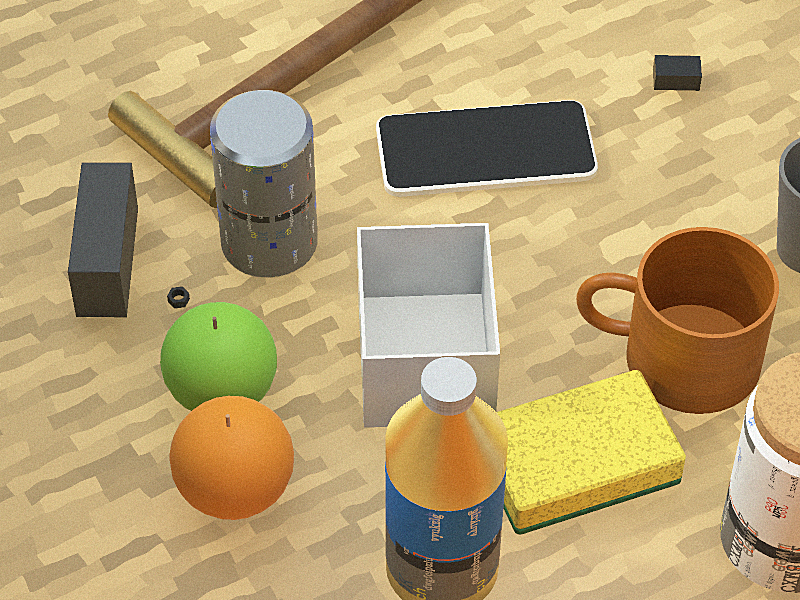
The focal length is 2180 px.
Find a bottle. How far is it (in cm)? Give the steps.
Location: (444, 488)
Endpoints: (385, 478), (505, 478)
Apparent span = 505 - 385 = 120 px
Actual span ≈ 6.8 cm
Depth = focal length × actual span / apparent span = 2180 × 6.8 / 120 = 123.5 cm
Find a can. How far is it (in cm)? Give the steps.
Location: (265, 182)
Endpoints: (215, 187), (314, 180)
Apparent span = √((314 - 215)² + (187 - 180)²) = 99 px
Actual span ≈ 6.5 cm
Depth = focal length × actual span / apparent span = 2180 × 6.5 / 99 = 143.1 cm
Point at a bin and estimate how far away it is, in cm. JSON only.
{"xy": [424, 310], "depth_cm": 145.3}
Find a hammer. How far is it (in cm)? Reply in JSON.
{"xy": [275, 75], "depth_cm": 155.5}
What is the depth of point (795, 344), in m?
1.441
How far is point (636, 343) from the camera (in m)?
1.396
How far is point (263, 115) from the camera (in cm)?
139.9
